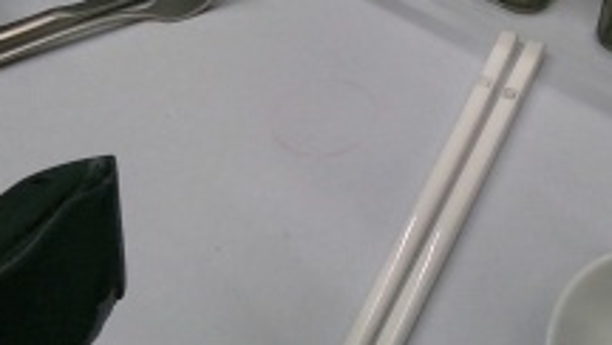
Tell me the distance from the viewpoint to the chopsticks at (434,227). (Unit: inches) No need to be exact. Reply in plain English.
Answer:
The chopsticks at (434,227) sits 7 inches from the camera.
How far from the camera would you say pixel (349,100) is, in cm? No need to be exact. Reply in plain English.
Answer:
Seen from the camera, pixel (349,100) lies at a depth of 23 centimetres.
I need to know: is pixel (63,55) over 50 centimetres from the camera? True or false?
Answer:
false
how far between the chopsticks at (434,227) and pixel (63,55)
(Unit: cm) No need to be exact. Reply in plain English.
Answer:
Taking depth into account, the chopsticks at (434,227) and pixel (63,55) are 18 centimetres apart.
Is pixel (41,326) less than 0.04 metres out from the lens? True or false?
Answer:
false
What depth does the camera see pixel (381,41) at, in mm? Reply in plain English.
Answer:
Seen from the camera, pixel (381,41) lies at a depth of 247 millimetres.
